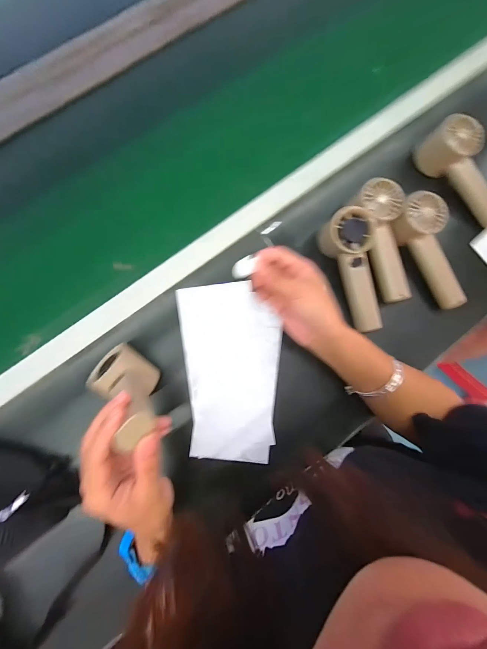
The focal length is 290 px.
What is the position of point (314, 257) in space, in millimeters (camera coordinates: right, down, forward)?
(104, -97, 420)

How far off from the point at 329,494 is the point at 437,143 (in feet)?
1.539

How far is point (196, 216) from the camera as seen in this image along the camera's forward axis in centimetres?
50.2

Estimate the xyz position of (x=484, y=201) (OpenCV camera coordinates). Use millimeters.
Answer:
(344, -175, 412)

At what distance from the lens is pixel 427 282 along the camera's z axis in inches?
16.00

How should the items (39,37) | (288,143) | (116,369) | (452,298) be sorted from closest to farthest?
1. (116,369)
2. (452,298)
3. (288,143)
4. (39,37)

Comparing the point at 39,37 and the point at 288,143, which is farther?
the point at 39,37

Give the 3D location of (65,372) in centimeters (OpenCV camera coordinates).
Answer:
(-22.2, 6.0, 36.1)

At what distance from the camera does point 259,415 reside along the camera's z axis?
1.265 ft

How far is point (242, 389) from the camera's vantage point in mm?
391

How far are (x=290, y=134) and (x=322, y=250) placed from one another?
216mm

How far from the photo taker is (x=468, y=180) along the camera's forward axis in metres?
0.416

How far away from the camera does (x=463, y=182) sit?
42.1cm

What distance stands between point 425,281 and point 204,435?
0.370m

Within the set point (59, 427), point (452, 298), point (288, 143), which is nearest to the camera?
point (59, 427)

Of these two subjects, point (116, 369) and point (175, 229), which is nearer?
point (116, 369)

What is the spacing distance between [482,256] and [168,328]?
0.467 metres

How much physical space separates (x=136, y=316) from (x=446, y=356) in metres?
1.007

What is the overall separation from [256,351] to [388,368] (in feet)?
0.528

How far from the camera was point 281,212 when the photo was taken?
411mm

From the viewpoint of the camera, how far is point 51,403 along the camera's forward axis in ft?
1.165

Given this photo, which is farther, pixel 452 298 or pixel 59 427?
pixel 452 298

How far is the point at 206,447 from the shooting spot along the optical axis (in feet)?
1.230
